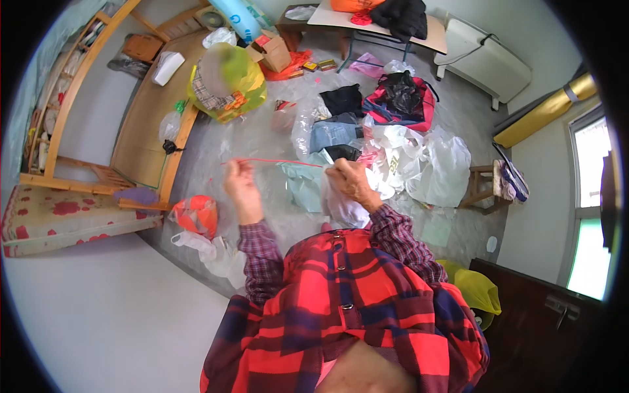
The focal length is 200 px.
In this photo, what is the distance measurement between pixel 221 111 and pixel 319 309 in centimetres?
143.1

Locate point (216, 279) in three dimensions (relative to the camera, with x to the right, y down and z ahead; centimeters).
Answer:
(-71.6, 61.3, 140.1)

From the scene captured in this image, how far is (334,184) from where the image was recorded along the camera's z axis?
0.43m

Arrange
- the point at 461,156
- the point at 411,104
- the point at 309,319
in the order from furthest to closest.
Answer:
the point at 411,104 → the point at 461,156 → the point at 309,319

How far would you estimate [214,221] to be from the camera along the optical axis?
1.35 meters

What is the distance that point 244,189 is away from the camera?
36.8cm

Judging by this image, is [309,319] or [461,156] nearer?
[309,319]

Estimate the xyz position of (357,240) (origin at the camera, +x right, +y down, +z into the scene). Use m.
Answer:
(0.112, 0.085, 0.437)

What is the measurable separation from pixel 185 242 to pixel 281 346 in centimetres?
129.4

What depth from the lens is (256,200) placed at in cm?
38.1

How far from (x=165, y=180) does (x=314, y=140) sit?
1.13m

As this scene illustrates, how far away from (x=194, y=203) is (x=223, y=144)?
51.6 centimetres

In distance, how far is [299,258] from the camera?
464 millimetres

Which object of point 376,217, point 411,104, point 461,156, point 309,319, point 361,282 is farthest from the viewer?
point 411,104

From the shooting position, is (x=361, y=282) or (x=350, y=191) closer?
(x=361, y=282)

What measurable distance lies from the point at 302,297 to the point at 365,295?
0.09 meters

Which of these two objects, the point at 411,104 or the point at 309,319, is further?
the point at 411,104

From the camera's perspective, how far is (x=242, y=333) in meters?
0.22

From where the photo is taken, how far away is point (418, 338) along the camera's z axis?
14.4 centimetres

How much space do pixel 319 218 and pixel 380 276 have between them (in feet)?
3.37

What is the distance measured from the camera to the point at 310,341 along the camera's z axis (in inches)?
7.25

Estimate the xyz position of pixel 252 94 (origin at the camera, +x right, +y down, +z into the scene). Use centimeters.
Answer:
(-38.6, -77.0, 126.2)

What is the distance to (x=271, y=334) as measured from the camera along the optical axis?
0.20 meters
